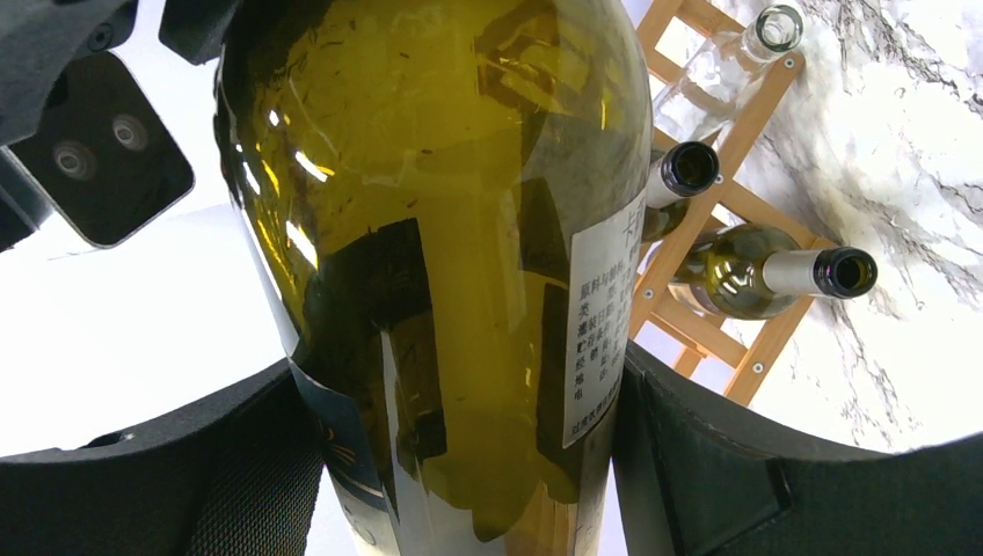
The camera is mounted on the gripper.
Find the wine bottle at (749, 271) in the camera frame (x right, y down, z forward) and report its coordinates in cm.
(18.0, -0.9, 35.5)

